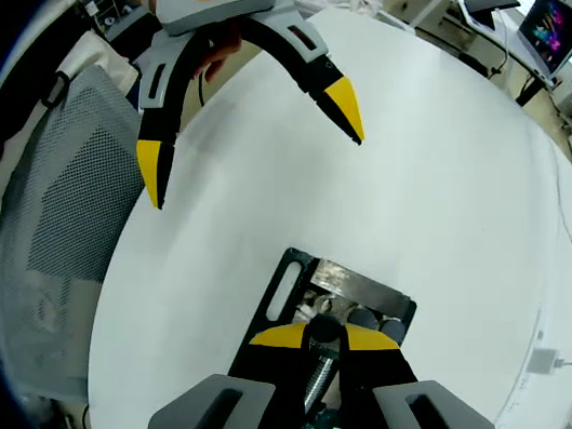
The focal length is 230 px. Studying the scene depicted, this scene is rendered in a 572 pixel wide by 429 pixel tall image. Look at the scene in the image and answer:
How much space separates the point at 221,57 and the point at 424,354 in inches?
13.39

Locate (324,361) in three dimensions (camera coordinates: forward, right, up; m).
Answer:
(0.147, 0.026, -0.112)

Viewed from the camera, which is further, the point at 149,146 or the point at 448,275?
the point at 448,275

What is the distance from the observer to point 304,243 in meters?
0.208

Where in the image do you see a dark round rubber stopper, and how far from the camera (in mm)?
(322, 325), 117 mm

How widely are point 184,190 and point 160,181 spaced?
9.4 cm

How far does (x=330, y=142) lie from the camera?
239mm

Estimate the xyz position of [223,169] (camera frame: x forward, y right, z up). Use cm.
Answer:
(23.5, -6.7, 4.8)

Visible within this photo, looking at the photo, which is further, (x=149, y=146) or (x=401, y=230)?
(x=401, y=230)

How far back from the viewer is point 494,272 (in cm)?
18.5

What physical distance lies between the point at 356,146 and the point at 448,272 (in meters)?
0.173

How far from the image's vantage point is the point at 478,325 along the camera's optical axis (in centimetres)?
17.0

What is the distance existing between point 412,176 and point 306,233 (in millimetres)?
136

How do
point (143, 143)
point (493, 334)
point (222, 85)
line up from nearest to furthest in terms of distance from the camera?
point (143, 143)
point (493, 334)
point (222, 85)

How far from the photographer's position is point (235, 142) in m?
0.244

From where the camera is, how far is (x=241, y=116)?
0.255 m

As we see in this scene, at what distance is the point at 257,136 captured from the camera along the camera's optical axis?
245 mm

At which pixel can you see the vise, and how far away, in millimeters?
(289, 286), 197 millimeters

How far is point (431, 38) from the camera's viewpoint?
147.3 cm
